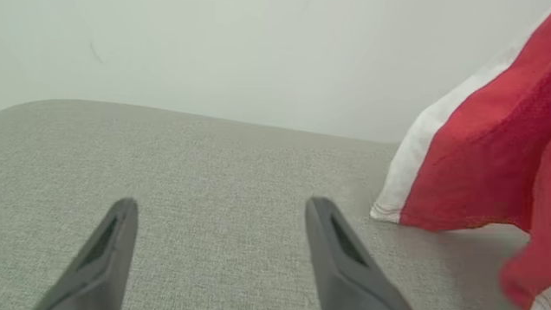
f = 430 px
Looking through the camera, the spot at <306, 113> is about 0.654m away.
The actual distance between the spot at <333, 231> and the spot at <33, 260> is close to 0.216m.
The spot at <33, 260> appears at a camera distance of 0.235m.
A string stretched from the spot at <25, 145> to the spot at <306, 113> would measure 0.404m.
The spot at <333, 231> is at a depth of 0.094m.
